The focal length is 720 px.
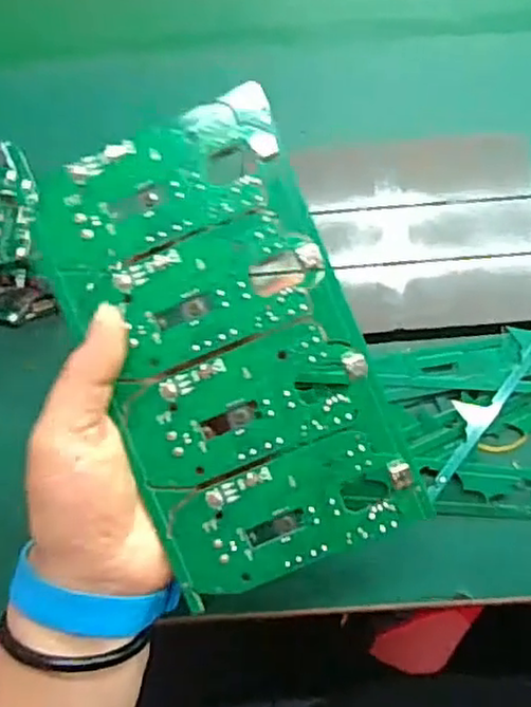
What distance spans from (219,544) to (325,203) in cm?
18.5

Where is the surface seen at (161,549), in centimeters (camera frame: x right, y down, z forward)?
(-4.3, 8.2, 29.8)

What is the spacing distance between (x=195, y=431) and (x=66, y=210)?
0.105 meters

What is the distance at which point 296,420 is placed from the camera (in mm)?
295

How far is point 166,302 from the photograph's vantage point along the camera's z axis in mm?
304

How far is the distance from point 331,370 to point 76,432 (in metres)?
0.102

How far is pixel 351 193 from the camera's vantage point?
378mm

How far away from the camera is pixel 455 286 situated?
0.363 m

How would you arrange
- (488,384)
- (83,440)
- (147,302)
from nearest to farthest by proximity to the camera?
1. (83,440)
2. (147,302)
3. (488,384)

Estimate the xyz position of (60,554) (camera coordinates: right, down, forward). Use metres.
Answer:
(-0.078, 0.078, 0.277)

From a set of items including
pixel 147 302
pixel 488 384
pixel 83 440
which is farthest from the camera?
pixel 488 384

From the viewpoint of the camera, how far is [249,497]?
294 millimetres

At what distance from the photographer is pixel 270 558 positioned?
29.2 cm

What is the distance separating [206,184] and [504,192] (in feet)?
0.519

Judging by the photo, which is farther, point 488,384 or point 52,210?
point 488,384

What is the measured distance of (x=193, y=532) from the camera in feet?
0.966

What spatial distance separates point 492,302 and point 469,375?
0.040 metres

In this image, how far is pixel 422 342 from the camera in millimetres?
363

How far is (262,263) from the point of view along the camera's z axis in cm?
30.1

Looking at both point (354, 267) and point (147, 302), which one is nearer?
point (147, 302)

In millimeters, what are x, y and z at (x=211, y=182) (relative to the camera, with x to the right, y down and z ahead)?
(-21, -69, 307)

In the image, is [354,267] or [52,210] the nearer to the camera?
[52,210]
